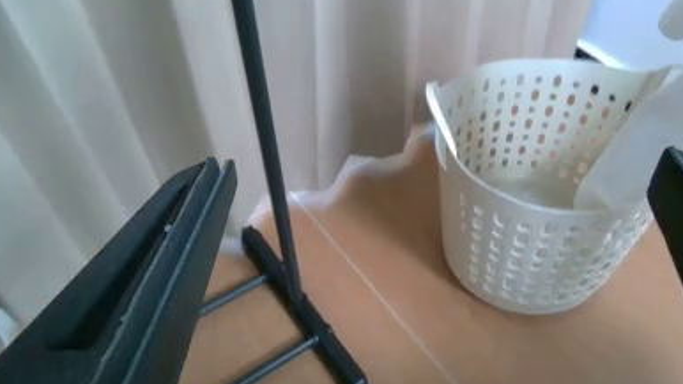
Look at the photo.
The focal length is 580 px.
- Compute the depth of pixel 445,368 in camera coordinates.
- I'd say 94.9 cm.
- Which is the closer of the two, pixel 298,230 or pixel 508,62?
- Pretty sure it's pixel 508,62.
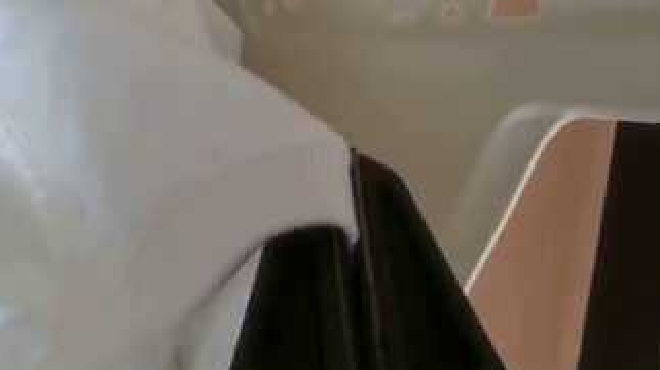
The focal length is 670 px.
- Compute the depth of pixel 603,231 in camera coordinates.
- I'd say 58.5 cm.
